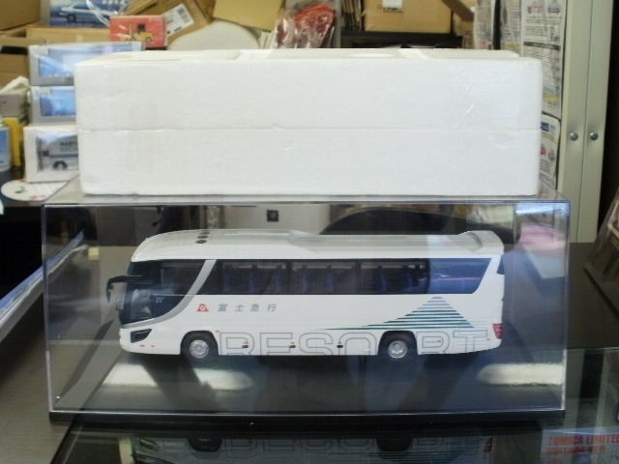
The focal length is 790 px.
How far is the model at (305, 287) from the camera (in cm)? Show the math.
Edge pixels: (106, 294), (504, 294)
Physical size: about 29.9 cm
Size in pixels = 504 - 106 = 398 px
Distance from the camera = focal length * physical size / size in pixels = 790 * 29.9 / 398 = 59.3 cm
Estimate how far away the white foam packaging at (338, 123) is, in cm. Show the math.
Edge pixels: (75, 123), (540, 123)
Physical size: about 32.3 cm
Size in pixels = 540 - 75 = 465 px
Distance from the camera = focal length * physical size / size in pixels = 790 * 32.3 / 465 = 54.9 cm
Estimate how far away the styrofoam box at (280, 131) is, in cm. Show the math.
Edge pixels: (76, 122), (541, 122)
Physical size: about 32.3 cm
Size in pixels = 541 - 76 = 465 px
Distance from the camera = focal length * physical size / size in pixels = 790 * 32.3 / 465 = 54.9 cm
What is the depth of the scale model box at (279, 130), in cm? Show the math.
Edge pixels: (75, 121), (539, 121)
Physical size: about 32.2 cm
Size in pixels = 539 - 75 = 464 px
Distance from the camera = focal length * physical size / size in pixels = 790 * 32.2 / 464 = 54.8 cm
